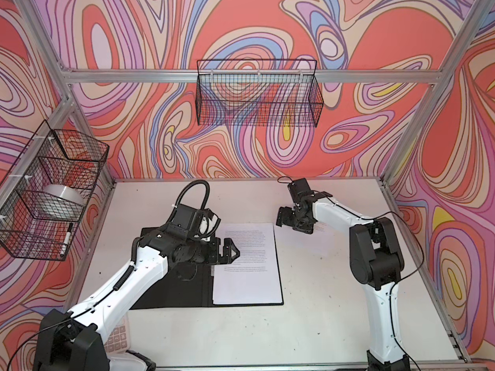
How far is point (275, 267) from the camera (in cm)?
97.4
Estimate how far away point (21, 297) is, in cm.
75.6
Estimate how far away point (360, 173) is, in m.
1.286
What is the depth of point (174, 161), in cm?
120.5
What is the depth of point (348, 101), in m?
1.026
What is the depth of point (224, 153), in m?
1.184
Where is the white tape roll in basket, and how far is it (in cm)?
(65, 192), 73.9 cm
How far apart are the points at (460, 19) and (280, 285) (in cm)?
93.8
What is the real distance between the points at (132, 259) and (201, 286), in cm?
44.0
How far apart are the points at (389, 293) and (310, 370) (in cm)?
33.1
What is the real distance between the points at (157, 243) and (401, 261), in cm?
51.0
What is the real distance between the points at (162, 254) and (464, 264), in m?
0.872
